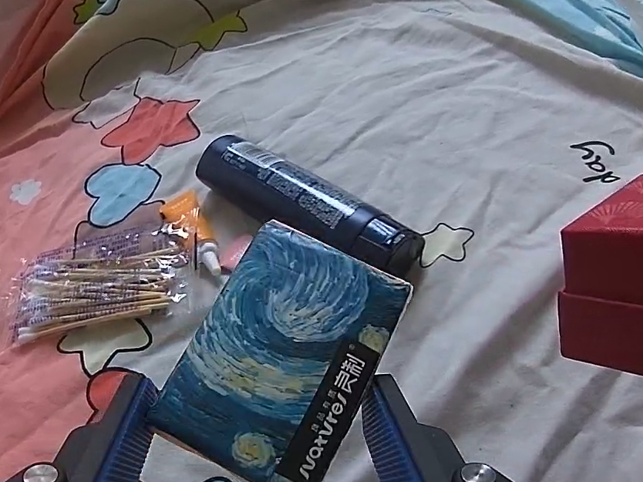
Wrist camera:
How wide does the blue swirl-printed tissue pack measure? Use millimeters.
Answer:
43
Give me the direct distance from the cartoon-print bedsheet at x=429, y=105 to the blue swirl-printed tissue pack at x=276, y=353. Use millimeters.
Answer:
249
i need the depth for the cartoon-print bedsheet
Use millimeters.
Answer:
294
